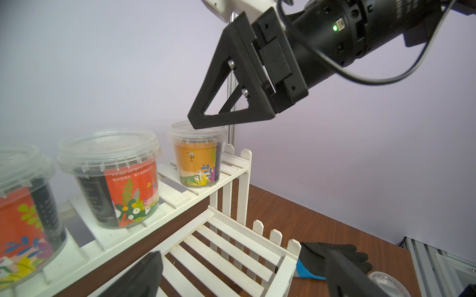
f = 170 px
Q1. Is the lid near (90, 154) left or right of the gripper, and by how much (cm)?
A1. Maybe 10.3 cm left.

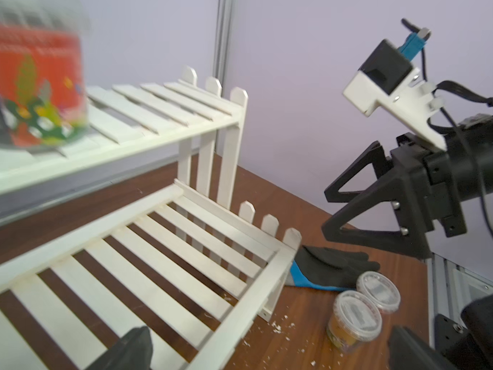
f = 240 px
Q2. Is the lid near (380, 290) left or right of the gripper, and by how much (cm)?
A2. Maybe 20.3 cm right.

